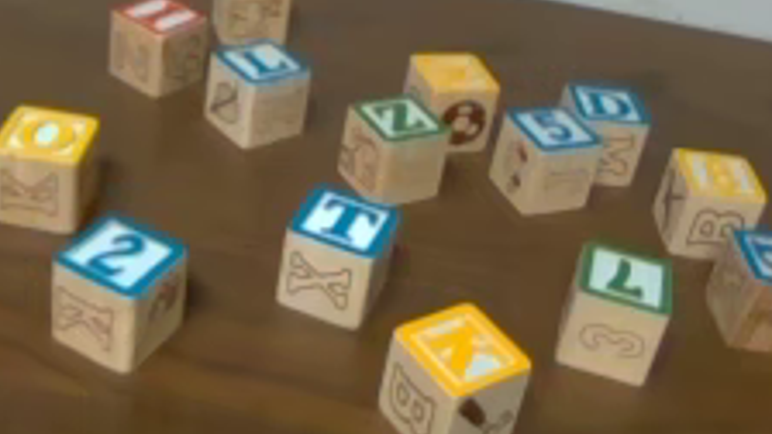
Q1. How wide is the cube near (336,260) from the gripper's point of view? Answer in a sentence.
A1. To grasp the cube near (336,260), the gripper must open about 1.2 inches.

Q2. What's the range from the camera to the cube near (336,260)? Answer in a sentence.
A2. The distance from the camera to the cube near (336,260) is 13.8 inches.

